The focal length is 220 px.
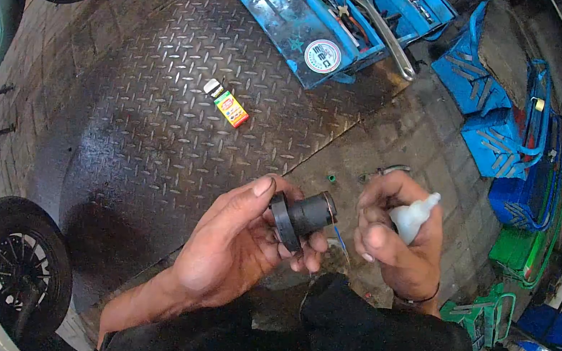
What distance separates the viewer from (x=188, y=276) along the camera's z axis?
0.483 feet

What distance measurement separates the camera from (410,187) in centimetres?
16.1

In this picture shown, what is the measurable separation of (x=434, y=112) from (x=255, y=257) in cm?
64.2

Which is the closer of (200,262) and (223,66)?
(200,262)

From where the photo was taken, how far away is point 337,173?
0.510m

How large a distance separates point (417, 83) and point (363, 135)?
10.14 inches

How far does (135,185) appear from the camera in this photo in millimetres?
475

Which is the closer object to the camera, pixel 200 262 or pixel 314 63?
pixel 200 262

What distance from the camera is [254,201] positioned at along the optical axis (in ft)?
0.484

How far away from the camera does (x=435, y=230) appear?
0.495 feet

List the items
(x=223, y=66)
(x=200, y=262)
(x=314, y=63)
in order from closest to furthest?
(x=200, y=262)
(x=314, y=63)
(x=223, y=66)

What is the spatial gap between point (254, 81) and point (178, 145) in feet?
0.763

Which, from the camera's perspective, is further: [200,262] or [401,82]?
[401,82]

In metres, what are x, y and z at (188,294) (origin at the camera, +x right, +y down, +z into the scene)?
(-0.077, 0.100, 0.154)

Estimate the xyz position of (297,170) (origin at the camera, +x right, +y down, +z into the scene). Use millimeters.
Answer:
(37, -10, 503)

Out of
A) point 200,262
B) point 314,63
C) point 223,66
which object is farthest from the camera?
point 223,66

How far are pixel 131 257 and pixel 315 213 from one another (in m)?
0.566

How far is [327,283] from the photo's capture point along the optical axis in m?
0.471

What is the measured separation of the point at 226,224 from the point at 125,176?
0.488 metres

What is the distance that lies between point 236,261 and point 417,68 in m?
0.687

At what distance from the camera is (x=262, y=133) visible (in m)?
0.492

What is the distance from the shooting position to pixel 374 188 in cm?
15.8

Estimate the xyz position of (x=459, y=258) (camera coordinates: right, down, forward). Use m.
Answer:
(0.642, 0.310, 0.567)
